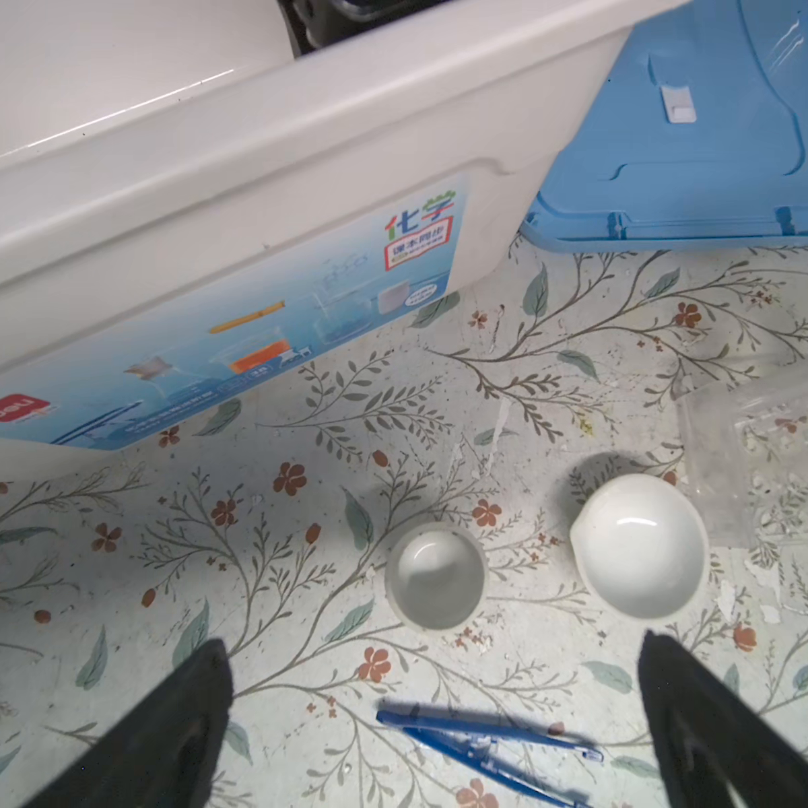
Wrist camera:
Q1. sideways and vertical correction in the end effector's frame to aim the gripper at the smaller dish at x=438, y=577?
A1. Right 0.3 cm, down 8.4 cm.

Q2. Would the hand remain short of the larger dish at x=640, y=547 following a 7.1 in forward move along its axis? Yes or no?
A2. No.

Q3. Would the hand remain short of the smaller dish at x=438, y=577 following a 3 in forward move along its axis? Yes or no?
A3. Yes.

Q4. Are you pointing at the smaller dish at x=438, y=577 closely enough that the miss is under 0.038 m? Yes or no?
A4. No.

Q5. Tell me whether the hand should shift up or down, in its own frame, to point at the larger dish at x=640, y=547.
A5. Down.

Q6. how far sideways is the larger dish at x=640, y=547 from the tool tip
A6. Right 10.7 cm.

